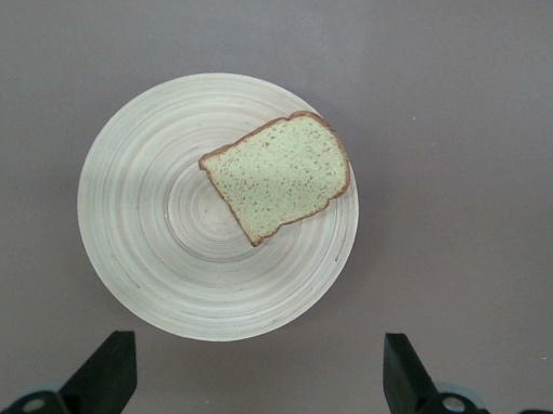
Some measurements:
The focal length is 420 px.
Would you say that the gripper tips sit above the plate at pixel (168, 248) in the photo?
No.
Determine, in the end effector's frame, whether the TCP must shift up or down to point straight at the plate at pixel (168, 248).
Move the gripper down.
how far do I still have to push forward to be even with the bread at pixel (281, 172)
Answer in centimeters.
Roughly 28.9cm ahead of the tips.
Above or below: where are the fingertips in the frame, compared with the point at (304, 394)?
The fingertips appear above the point at (304, 394) in the frame.
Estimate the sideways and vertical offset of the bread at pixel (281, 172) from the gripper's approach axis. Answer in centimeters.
You'd move 0.2cm right and 4.7cm up.
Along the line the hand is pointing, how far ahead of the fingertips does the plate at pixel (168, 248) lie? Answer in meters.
It's 0.318m.
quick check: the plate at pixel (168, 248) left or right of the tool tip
Confirmed: left.
